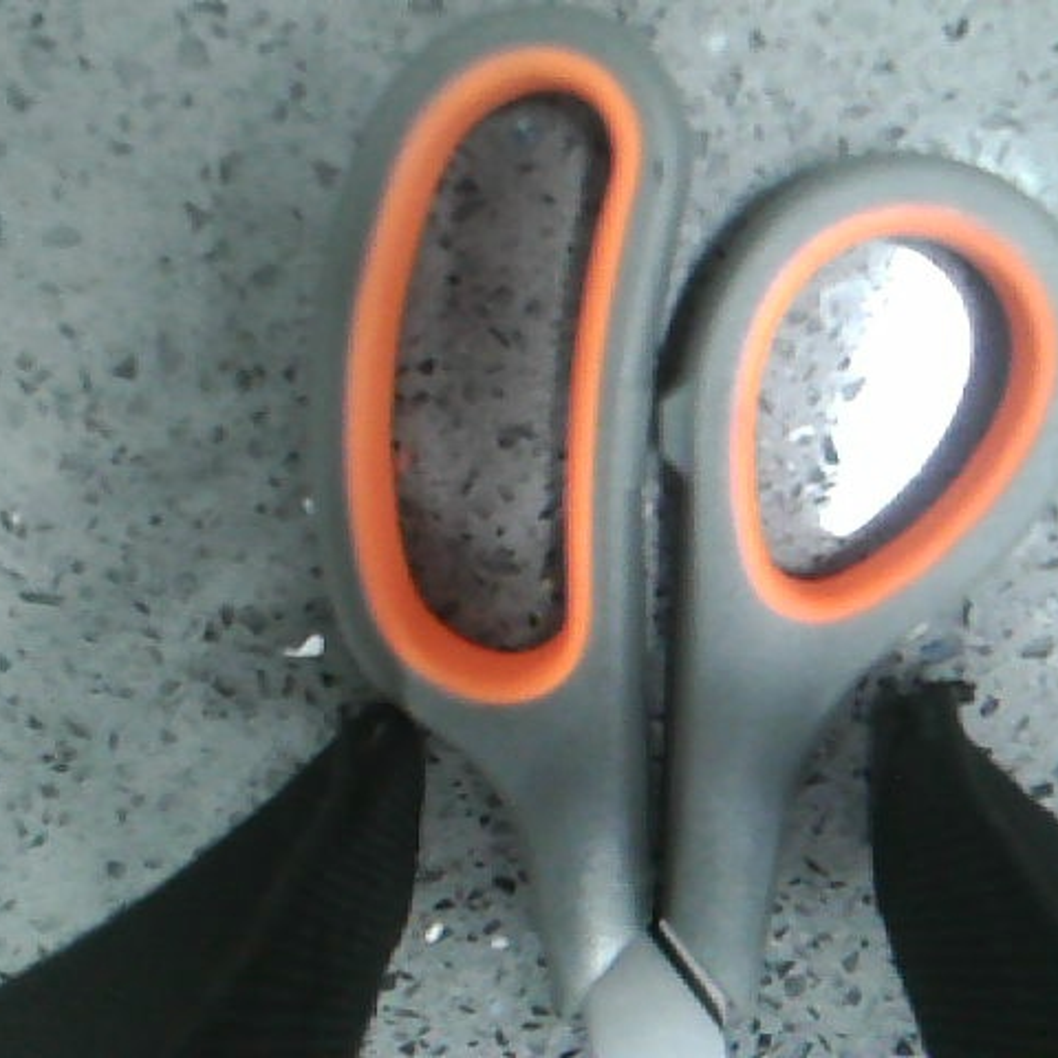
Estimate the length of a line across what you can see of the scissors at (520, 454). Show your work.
Actual size ≈ 6.8 cm
Edge pixels: (319, 337), (874, 660)
Size in the image = sqrt((874 - 319)^2 + (660 - 337)^2) = 642 px
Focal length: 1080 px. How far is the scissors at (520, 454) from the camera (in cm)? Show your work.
Depth = focal length * actual size / size in the image = 1080 * 6.8 / 642 = 11.4 cm
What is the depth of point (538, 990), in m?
0.131
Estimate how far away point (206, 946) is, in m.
0.071
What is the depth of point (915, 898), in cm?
9.0
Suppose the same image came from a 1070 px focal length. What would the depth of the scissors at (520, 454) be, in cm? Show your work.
Depth = focal length * actual size / size in the image = 1070 * 6.8 / 642 = 11.3 cm
